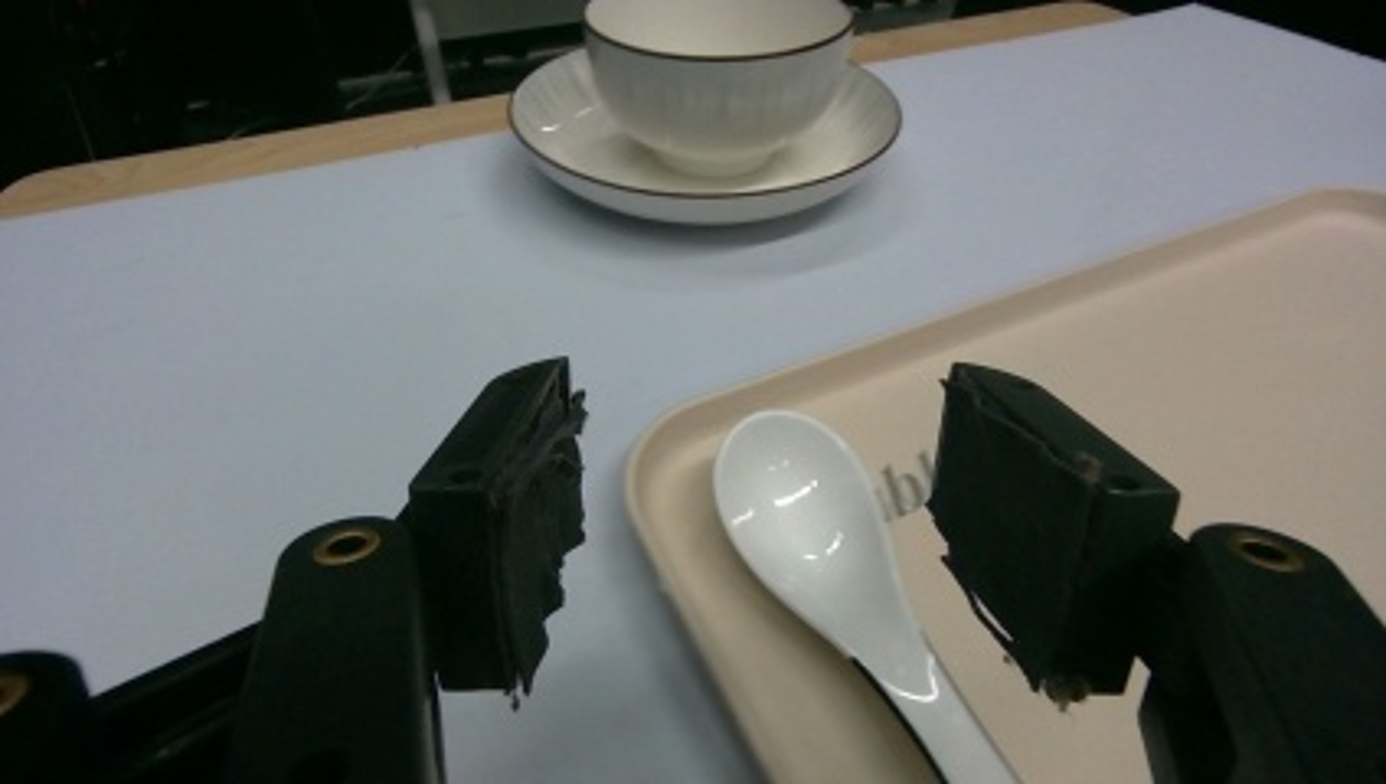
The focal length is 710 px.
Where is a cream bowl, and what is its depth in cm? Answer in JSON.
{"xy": [720, 73], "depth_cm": 26.2}
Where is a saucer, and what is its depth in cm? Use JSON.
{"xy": [590, 155], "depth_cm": 34.0}
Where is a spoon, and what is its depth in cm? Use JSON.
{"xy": [792, 485], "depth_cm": 20.9}
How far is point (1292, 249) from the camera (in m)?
0.305
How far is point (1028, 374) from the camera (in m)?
0.246
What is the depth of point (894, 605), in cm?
18.3
